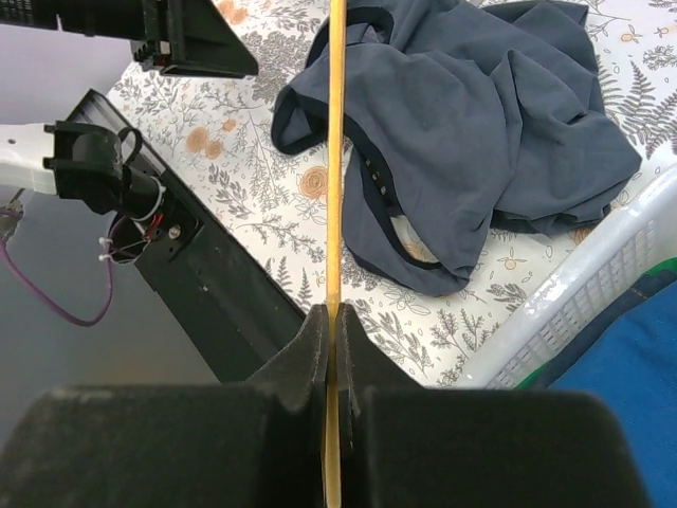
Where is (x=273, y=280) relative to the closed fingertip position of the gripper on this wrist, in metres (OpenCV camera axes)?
(-0.073, 0.006, 0.321)

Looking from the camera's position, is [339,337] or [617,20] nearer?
[339,337]

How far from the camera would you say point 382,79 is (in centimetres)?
40.1

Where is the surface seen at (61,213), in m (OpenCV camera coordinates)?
(-0.455, -0.074, 0.676)

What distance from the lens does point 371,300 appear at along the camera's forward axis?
0.42 metres

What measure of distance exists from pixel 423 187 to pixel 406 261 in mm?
69

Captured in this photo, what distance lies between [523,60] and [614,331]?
0.729 feet

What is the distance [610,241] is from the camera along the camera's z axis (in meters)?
0.25

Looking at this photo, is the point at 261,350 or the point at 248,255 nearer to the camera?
the point at 261,350

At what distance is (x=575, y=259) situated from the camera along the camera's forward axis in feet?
0.83

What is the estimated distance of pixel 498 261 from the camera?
14.76 inches

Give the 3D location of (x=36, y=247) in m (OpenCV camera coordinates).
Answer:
(-0.503, -0.019, 0.683)

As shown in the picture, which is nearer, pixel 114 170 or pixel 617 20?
pixel 617 20

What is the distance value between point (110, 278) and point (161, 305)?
0.12 metres

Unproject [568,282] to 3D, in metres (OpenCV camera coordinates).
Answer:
(0.141, 0.014, 0.253)

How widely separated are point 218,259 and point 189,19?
265 mm

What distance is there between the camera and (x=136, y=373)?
1.705 feet

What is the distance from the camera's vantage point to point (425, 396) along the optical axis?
0.112 ft

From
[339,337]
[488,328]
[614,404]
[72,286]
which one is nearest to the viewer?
[339,337]

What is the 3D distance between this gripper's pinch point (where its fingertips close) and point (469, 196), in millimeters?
223

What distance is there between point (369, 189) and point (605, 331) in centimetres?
23.6

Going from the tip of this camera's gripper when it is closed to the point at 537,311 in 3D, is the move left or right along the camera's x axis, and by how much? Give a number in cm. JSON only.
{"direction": "right", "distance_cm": 12.4}

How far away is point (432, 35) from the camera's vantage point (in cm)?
41.3

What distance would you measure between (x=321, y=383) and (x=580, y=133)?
315 millimetres

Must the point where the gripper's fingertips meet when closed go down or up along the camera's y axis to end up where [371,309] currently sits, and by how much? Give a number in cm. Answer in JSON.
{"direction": "down", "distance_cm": 3.1}

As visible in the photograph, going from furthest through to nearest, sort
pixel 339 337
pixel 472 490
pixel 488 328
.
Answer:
pixel 488 328 → pixel 339 337 → pixel 472 490

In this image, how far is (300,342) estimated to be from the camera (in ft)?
0.34
